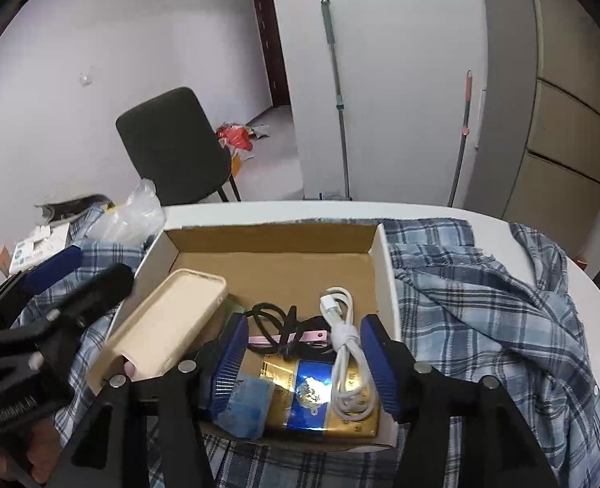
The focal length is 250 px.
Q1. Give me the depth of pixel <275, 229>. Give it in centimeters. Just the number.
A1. 24.3

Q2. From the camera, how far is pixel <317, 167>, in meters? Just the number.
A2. 1.341

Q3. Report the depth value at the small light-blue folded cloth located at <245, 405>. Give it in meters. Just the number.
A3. 0.122

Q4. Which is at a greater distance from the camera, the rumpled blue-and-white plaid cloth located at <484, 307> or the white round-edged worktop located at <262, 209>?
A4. white round-edged worktop

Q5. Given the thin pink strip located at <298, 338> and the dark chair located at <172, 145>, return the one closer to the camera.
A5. thin pink strip

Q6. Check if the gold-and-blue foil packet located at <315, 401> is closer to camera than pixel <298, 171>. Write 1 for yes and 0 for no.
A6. 1

